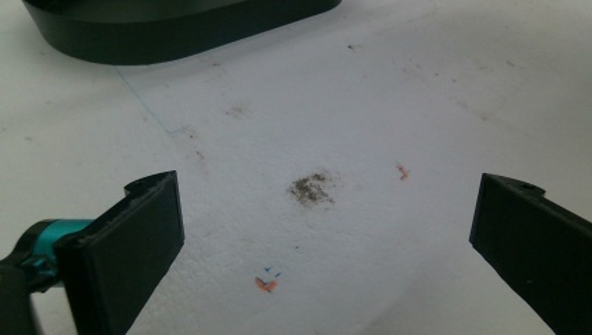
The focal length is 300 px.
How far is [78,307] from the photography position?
0.055m

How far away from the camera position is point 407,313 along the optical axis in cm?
12.4

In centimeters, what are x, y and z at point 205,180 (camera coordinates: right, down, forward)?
(-4.6, 0.7, 15.7)

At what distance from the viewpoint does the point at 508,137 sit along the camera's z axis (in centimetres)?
20.4

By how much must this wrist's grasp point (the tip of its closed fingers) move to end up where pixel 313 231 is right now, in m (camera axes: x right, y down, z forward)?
(-0.002, 0.024, 0.032)

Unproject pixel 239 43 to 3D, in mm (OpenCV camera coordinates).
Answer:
(-45, -101, 248)

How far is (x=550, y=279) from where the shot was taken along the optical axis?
2.67 inches

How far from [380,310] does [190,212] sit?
9.5 centimetres

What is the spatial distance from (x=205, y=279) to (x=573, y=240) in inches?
4.63

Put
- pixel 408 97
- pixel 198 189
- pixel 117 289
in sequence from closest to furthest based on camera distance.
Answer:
pixel 117 289 → pixel 198 189 → pixel 408 97

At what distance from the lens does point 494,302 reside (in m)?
0.130

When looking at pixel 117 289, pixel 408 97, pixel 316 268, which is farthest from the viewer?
pixel 408 97

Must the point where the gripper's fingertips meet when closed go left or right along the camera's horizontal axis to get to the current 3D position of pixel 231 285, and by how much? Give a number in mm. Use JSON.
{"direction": "left", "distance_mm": 37}

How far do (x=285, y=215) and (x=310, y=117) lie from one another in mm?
75

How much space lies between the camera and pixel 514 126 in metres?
0.212

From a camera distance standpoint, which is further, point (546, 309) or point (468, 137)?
point (468, 137)

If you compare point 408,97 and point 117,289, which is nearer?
point 117,289

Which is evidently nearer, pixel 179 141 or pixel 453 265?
pixel 453 265

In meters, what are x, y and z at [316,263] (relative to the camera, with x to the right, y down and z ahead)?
(0.010, 0.043, 0.134)

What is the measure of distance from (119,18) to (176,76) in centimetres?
9.7

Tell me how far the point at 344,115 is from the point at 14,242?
178 mm

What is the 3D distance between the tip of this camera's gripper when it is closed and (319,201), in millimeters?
44

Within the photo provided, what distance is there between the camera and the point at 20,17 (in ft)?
0.799

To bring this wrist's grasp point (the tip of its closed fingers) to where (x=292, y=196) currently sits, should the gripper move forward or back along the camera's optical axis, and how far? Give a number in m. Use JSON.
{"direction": "forward", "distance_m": 0.044}

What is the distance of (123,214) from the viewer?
65mm

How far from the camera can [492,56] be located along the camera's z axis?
27.7 centimetres

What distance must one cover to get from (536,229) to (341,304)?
0.077 meters
